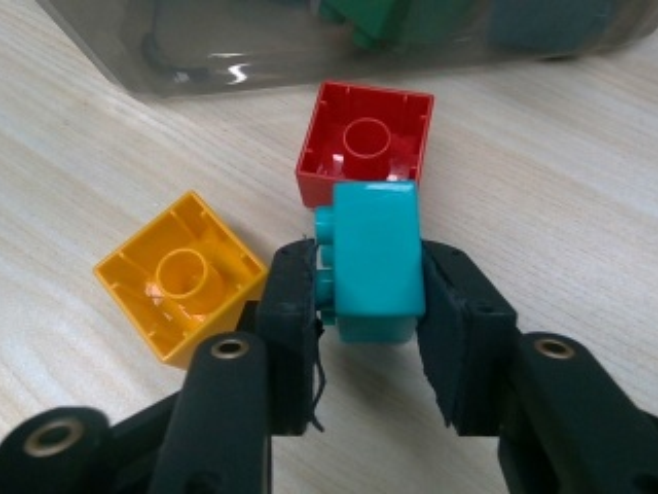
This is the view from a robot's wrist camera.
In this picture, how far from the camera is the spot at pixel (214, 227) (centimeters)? Estimated at 11.7 centimeters.
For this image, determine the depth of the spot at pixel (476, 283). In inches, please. The depth is 3.0 inches.
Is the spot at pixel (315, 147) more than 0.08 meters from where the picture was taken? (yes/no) Yes.
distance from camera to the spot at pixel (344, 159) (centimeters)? It's about 10.9 centimeters away.
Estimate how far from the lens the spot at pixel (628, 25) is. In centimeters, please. Around 14.2 centimeters.
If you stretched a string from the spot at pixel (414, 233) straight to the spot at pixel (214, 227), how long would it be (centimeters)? The distance is about 5.7 centimeters.
